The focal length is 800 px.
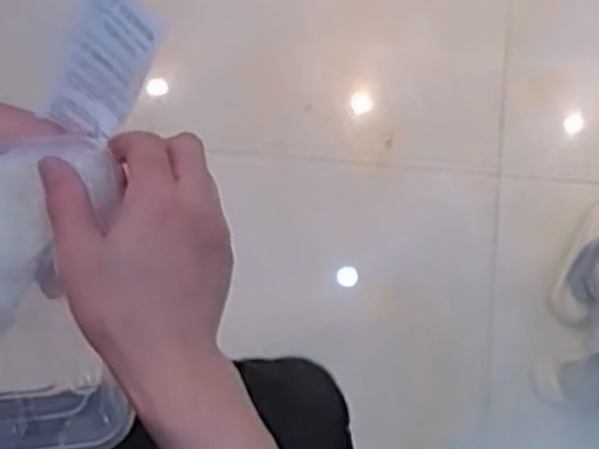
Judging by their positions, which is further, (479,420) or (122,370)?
(479,420)

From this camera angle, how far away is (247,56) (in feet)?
5.781

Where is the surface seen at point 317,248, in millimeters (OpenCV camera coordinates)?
(37, 46, 1572)

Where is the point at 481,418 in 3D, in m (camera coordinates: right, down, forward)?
(0.332, 0.354, 1.459)

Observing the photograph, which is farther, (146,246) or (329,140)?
(329,140)

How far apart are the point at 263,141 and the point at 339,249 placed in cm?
25.6

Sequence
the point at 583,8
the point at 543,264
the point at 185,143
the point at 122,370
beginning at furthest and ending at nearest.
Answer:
the point at 583,8
the point at 543,264
the point at 185,143
the point at 122,370

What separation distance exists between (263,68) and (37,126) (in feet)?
4.368

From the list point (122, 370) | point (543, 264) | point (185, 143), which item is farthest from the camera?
point (543, 264)

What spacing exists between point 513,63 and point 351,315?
687 mm

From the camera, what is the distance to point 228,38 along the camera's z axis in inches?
69.20

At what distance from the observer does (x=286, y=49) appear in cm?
175.7

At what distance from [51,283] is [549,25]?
1.480m

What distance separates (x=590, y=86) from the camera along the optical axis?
5.692 ft

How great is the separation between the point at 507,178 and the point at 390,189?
0.233m

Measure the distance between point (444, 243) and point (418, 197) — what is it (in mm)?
100

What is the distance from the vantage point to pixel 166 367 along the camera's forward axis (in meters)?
0.405

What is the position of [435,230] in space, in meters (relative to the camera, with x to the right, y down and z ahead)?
(0.260, 0.010, 1.519)

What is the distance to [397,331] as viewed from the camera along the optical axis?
1534mm

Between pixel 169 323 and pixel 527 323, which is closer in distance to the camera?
pixel 169 323

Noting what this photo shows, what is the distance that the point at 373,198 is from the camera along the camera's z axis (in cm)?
153.8

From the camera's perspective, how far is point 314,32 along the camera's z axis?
174.3 cm

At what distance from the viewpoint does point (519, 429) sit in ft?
4.701
